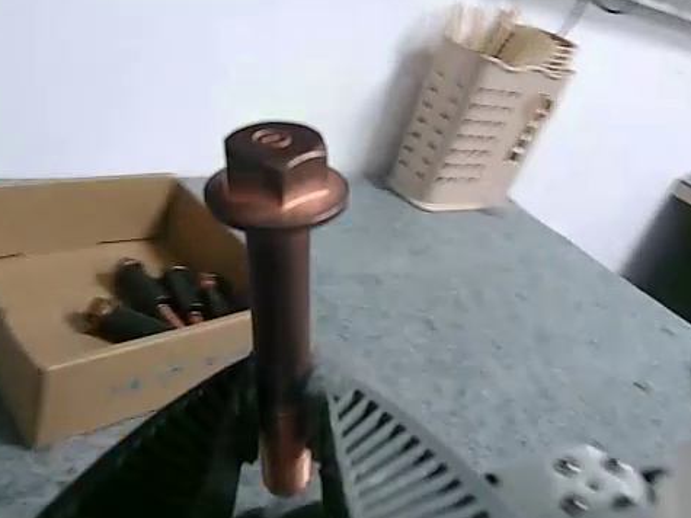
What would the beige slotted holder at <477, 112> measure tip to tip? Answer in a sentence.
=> Along its longest axis, the beige slotted holder at <477, 112> measures 201 mm.
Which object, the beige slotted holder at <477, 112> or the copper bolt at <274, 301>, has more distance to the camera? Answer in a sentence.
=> In terms of distance to the camera, between the beige slotted holder at <477, 112> and the copper bolt at <274, 301> the larger belongs to the beige slotted holder.
